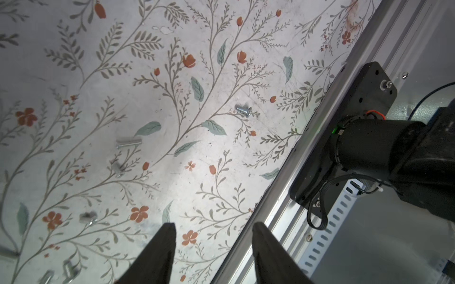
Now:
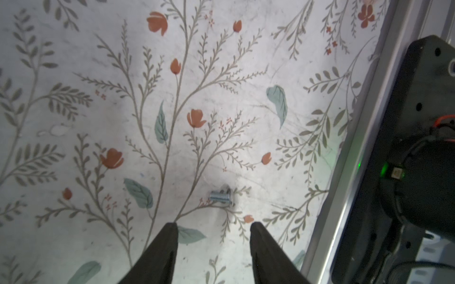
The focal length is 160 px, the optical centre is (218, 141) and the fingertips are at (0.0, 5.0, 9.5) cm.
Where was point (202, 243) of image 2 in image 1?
[223, 138]
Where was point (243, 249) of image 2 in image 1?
[245, 152]
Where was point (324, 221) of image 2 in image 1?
[294, 153]
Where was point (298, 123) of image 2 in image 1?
[295, 85]
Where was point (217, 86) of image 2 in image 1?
[258, 43]
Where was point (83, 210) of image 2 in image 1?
[162, 86]
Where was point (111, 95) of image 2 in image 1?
[200, 22]
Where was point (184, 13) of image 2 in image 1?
out of view
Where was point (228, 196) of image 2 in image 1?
[247, 112]
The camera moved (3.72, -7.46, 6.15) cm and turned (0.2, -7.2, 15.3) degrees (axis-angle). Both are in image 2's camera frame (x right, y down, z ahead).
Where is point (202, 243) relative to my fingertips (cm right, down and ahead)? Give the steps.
In image 1: (223, 138)
Lens distortion: small
With the camera's turn undone = (223, 138) rotated by (-0.2, 7.2, -15.3) degrees = (242, 135)
Shift in y = 135 - 243 = -108 px
Pixels from centre = 135 - 141 = -6 px
Depth = (focal length * move down - pixels from centre * move ahead) / shift = (160 * (-7.46) - (-6) * 6.15) / (-108) = (-1193.6 - (-36.9)) / (-108) = -1156.7 / (-108) = 10.7 cm
Right of the camera: about -1.0 cm
Down from the camera: about 6.5 cm
Offset = (right, down, depth) - fingertips = (-1.0, 6.5, 10.7) - (0.0, 5.0, 9.5) = (-1.0, 1.5, 1.2) cm
Between the fingers? maybe
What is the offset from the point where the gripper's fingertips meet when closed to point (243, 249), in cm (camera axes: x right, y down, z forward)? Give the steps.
In image 1: (245, 152)
Lens distortion: small
With the camera's turn undone = (245, 152) rotated by (-0.2, 7.2, -15.3) degrees = (268, 142)
Shift in y = 142 - 249 = -107 px
Pixels from centre = 142 - 141 = 1 px
Depth = (focal length * move down - pixels from centre * move ahead) / shift = (160 * (-7.46) - 1 * 6.15) / (-107) = (-1193.6 - 6.15) / (-107) = -1199.75 / (-107) = 11.2 cm
Right of the camera: about 1.8 cm
Down from the camera: about 7.1 cm
Offset = (right, down, depth) - fingertips = (1.8, 7.1, 11.2) - (0.0, 5.0, 9.5) = (1.8, 2.1, 1.7) cm
Between the fingers? no
